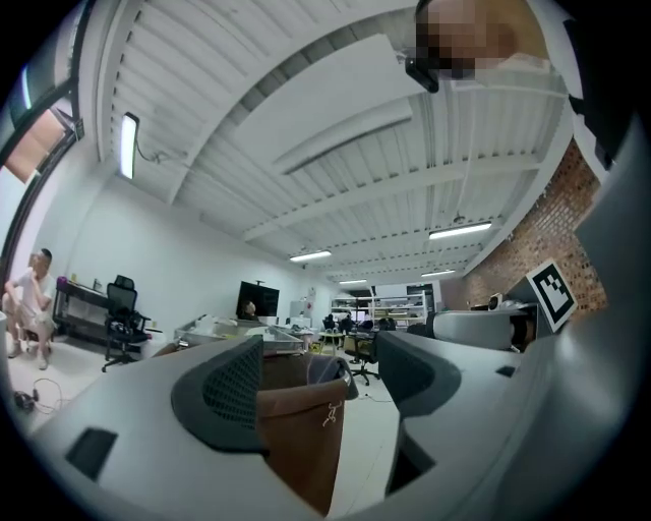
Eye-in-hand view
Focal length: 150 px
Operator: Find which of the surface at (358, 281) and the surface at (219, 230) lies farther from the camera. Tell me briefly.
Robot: the surface at (358, 281)
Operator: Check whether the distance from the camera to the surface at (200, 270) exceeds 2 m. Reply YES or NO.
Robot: YES
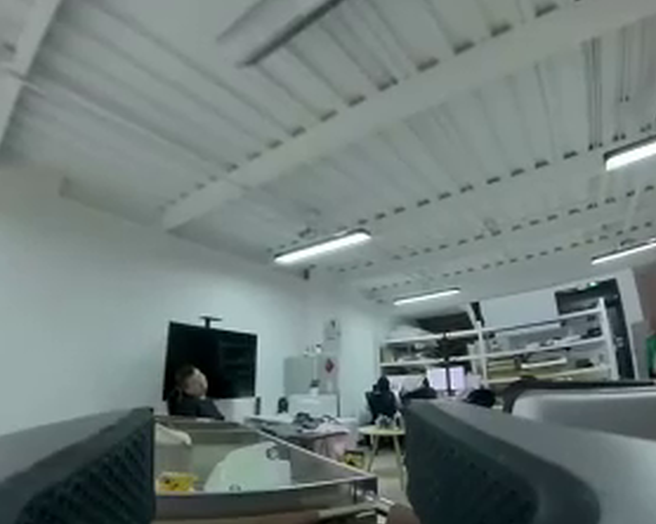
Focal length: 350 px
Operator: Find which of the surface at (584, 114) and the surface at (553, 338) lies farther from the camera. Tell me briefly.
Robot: the surface at (553, 338)
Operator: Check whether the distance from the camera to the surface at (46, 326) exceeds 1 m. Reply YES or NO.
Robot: YES
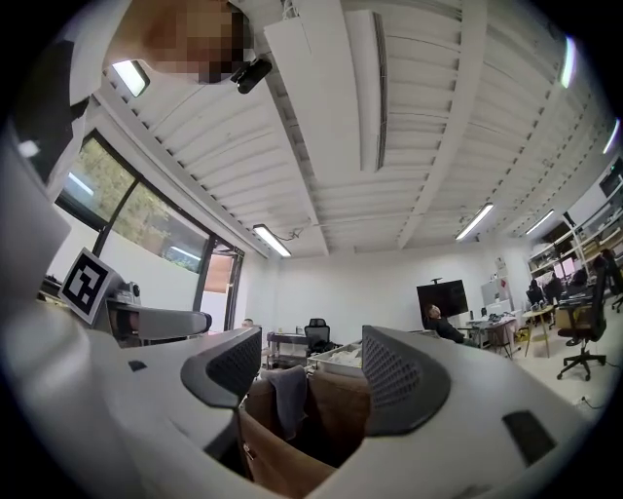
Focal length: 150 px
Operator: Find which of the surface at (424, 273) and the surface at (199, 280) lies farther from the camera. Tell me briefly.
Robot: the surface at (424, 273)
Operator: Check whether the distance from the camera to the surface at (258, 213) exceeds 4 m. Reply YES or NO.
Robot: NO
